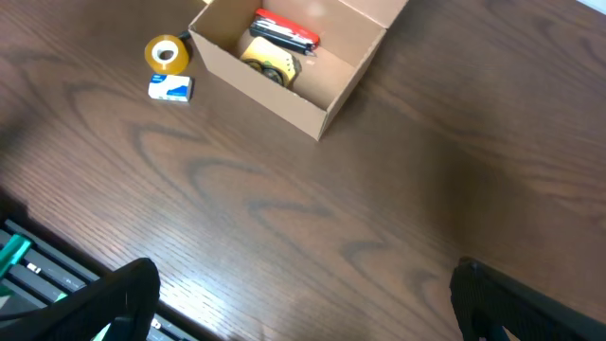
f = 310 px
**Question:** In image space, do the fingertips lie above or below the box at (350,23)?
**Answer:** Below

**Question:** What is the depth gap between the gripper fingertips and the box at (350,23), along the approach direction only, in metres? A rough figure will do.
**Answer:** Approx. 0.36 metres

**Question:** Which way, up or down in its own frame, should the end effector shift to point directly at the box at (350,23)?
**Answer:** Up

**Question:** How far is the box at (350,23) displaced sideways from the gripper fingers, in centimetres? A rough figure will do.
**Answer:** Right: 6 centimetres

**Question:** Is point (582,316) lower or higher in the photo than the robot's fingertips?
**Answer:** Lower

